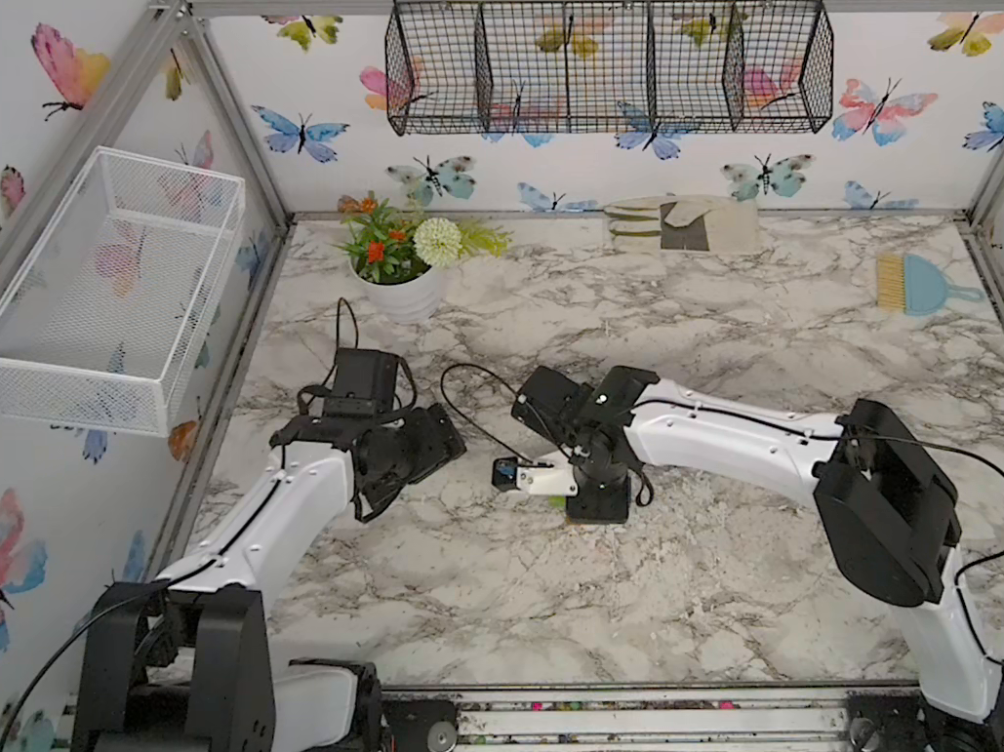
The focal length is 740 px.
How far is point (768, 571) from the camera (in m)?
0.869
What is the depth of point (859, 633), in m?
0.826
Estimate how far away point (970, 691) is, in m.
0.613
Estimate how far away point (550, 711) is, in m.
0.781
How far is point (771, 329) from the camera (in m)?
1.093
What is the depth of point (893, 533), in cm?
50.7
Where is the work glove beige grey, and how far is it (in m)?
(716, 223), 1.226 m
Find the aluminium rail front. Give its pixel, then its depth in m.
(803, 731), 0.765 m
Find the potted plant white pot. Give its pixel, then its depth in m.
(419, 296), 1.047 m
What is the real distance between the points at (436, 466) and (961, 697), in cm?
53.5
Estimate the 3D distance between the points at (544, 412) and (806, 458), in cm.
27.6
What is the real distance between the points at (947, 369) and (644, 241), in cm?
48.4
